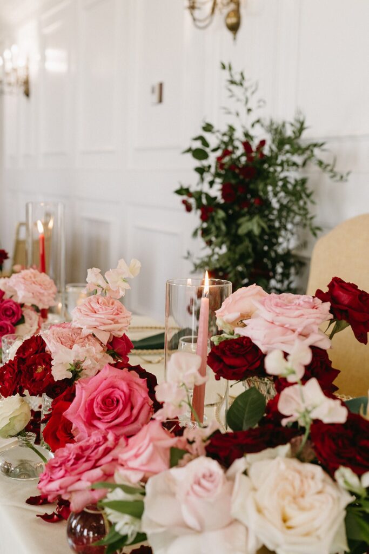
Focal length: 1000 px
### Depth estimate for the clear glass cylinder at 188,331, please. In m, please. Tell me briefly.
Looks like 1.271 metres.

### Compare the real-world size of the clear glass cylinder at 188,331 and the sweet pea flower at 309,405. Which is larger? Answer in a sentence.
The clear glass cylinder is physically larger.

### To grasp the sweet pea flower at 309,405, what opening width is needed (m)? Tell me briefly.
0.044 metres

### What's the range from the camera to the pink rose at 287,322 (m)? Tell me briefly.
About 1.085 metres from the camera.

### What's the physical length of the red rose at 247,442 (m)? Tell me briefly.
Roughly 0.088 metres.

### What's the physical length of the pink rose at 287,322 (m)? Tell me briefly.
Roughly 0.106 metres.

